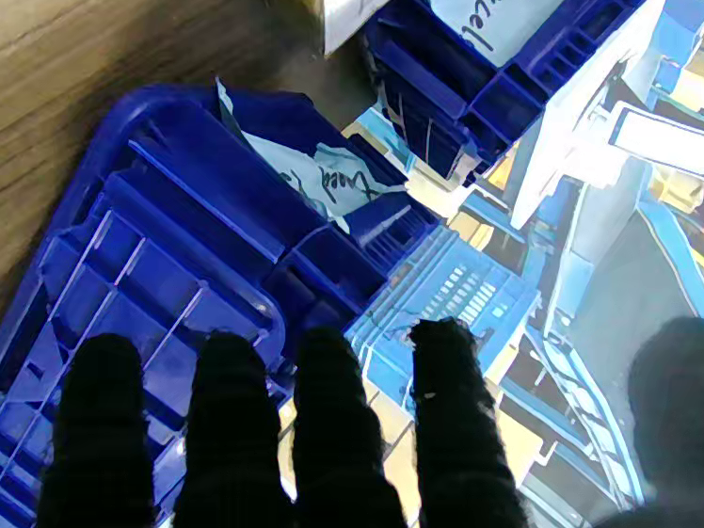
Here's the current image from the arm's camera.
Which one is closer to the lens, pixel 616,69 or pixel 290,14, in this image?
Pixel 290,14
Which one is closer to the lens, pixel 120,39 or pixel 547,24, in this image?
Pixel 120,39
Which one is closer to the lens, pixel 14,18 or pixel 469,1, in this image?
Pixel 14,18
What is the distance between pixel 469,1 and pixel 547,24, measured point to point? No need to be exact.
Approx. 50 mm
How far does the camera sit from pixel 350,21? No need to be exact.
Approx. 247 mm
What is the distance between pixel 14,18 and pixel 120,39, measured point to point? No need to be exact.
Approx. 48 mm
